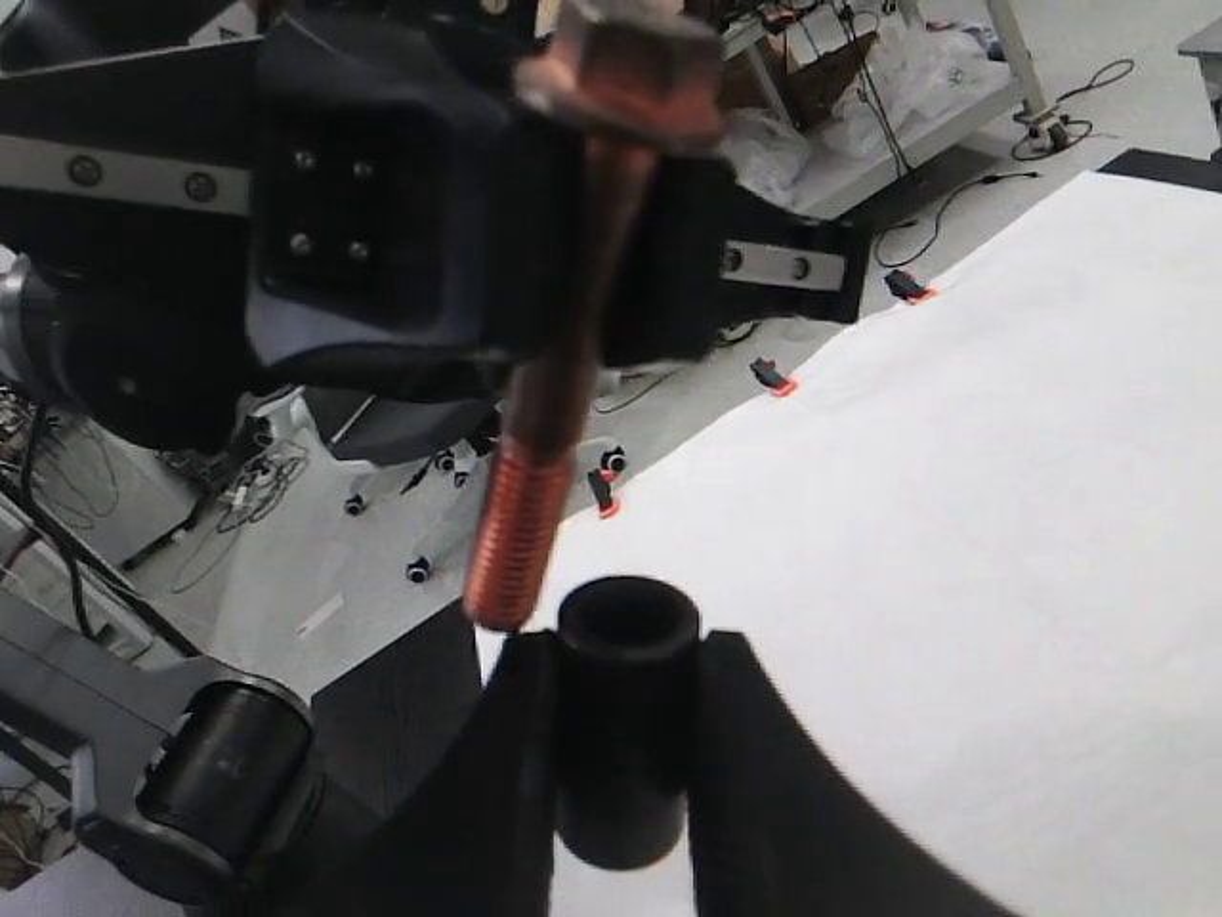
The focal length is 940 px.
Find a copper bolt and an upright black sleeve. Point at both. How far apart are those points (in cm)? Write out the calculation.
Copper bolt: pixel (566, 327), depth ~ 10.2 cm
Upright black sleeve: pixel (629, 736), depth ~ 10.4 cm
Difference in the image plane ~ 4.5 cm
Depth difference = 10.4 - 10.2 = 0.2 cm
Distance = sqrt(difference in the image plane**2 + depth difference**2) = sqrt(4.5**2 + 0.2**2) = 4.5 cm
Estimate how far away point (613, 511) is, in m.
0.75
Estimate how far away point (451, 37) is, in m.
0.12
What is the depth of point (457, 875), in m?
0.07
